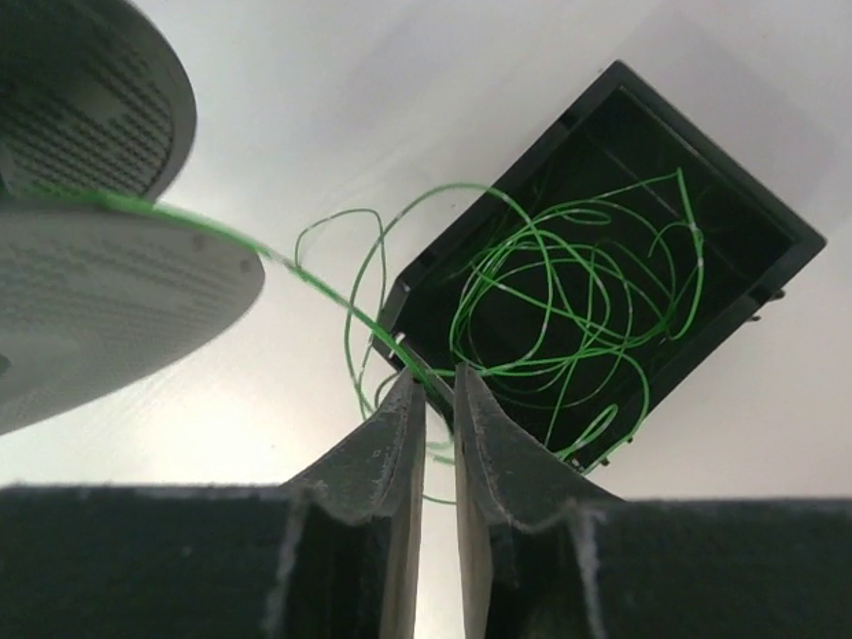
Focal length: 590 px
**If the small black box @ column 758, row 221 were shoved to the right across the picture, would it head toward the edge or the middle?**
the edge

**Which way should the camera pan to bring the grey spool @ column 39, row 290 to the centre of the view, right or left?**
left

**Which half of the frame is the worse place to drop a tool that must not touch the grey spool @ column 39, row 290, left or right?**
left

